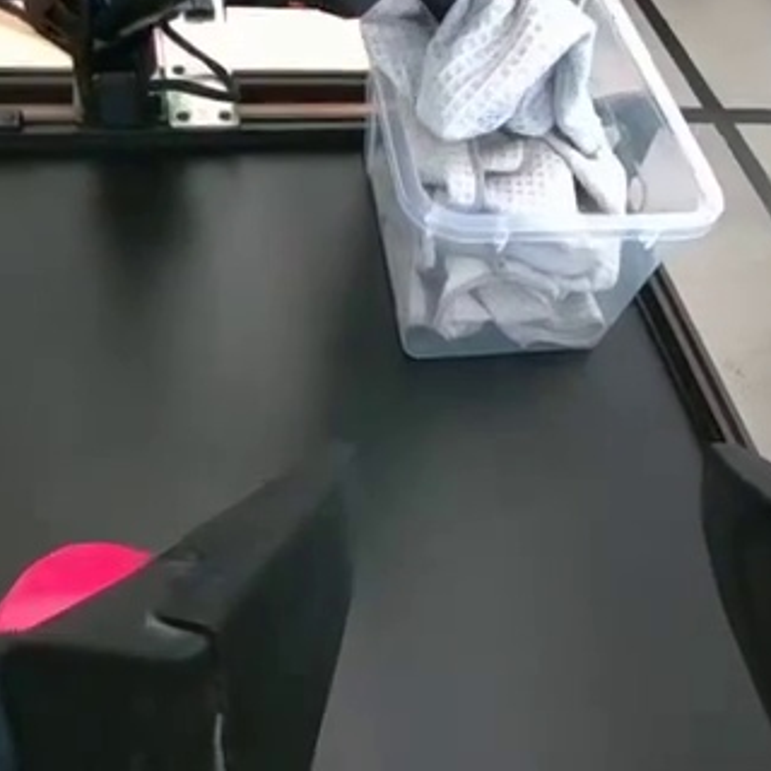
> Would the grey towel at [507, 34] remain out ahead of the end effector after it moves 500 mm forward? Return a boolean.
False
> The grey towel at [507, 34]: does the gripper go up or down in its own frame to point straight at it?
Up
